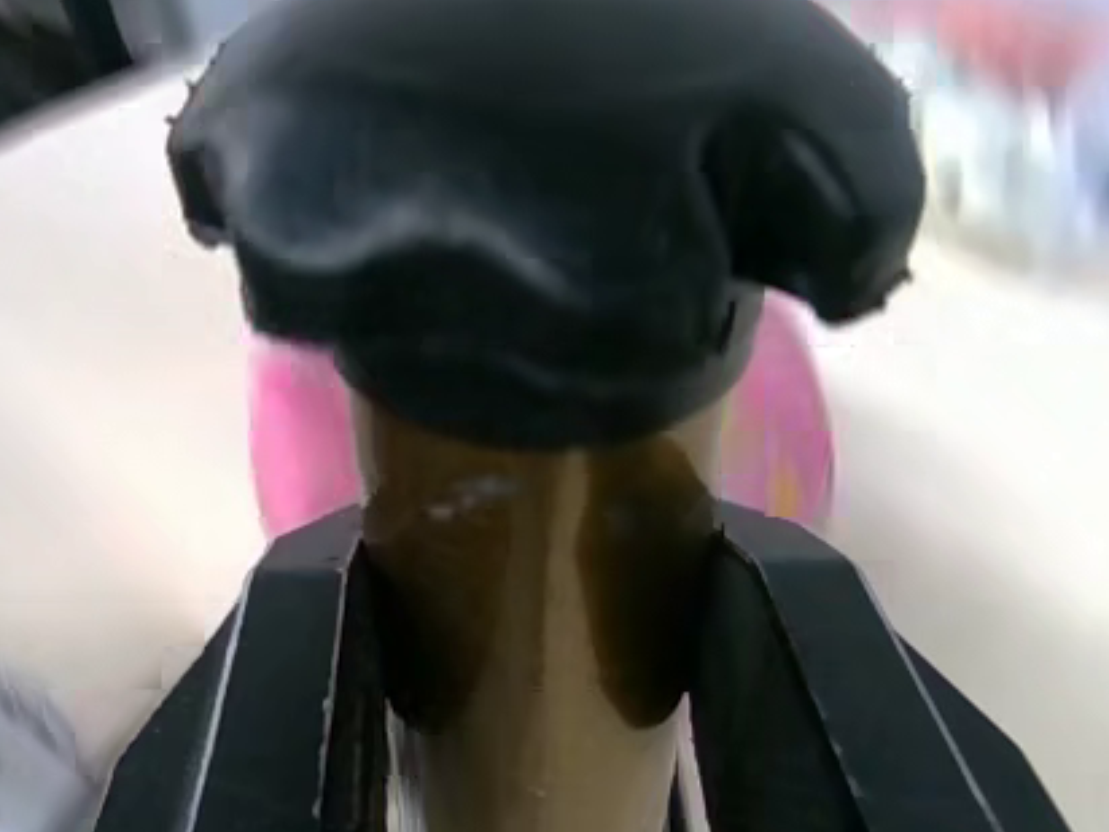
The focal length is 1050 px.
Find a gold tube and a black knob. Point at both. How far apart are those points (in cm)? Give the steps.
Gold tube: pixel (537, 569), depth ≈ 7.3 cm
Black knob: pixel (507, 165), depth ≈ 5.8 cm
Offset across the image ≈ 2.4 cm
Depth offset = 7.3 - 5.8 = 1.5 cm
Total distance = √(offset across the image² + depth offset²) = √(2.4² + 1.5²) = 2.8 cm
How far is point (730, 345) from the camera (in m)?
0.07
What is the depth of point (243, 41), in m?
0.07
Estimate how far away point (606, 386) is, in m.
0.06
